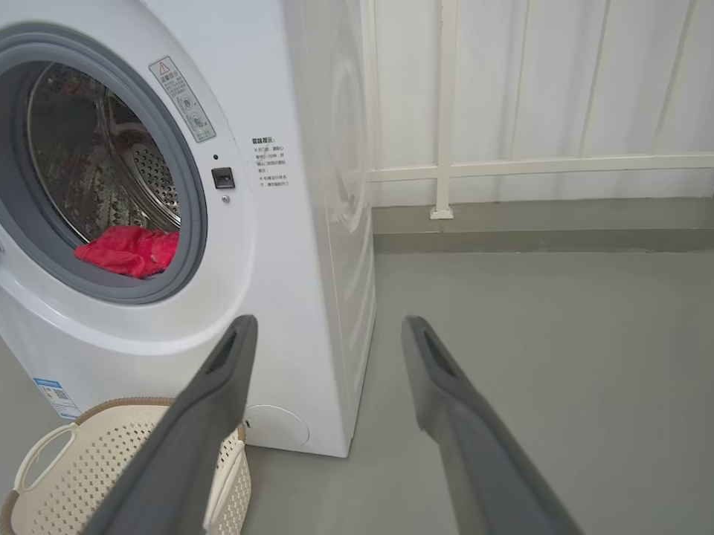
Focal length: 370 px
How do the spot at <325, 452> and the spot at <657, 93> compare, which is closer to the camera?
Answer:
spot at <325, 452>
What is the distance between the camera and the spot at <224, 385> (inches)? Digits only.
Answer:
2.9
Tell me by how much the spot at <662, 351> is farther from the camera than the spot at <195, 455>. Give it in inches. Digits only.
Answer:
27.6
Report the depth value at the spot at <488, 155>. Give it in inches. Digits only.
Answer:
50.4
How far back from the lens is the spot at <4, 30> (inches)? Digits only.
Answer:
13.2
